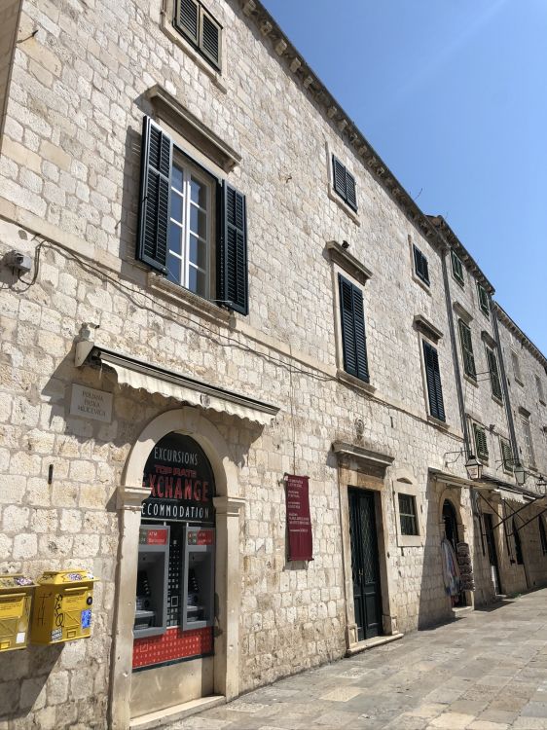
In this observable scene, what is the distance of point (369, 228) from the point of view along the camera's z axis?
452 inches

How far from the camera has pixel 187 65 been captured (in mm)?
7090

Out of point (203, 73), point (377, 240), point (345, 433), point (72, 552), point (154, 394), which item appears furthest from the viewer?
point (377, 240)

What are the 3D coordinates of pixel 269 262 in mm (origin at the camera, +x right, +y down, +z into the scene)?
(-60, -1414, 7914)

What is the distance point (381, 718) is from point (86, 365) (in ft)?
12.7

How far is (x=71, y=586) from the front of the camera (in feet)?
13.4

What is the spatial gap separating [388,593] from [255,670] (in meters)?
3.67

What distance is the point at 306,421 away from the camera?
7914 millimetres

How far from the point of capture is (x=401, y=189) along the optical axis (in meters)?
13.2

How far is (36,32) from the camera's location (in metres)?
5.12

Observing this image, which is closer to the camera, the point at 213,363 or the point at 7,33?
the point at 7,33

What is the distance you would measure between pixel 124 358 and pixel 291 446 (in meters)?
3.15

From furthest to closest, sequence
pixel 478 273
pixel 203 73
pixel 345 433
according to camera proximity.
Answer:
pixel 478 273 → pixel 345 433 → pixel 203 73

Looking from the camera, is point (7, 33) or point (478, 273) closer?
point (7, 33)

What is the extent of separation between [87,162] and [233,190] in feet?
7.37

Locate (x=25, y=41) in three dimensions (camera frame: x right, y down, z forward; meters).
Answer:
(-2.16, -2.83, 5.02)

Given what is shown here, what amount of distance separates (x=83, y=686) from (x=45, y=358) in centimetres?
250

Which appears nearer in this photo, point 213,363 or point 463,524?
point 213,363

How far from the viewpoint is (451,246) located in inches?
653

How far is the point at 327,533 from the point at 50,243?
520 cm

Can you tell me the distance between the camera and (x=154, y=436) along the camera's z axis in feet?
17.6

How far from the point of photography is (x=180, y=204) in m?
6.54

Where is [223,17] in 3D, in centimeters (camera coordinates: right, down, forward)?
(-70, -487, 804)
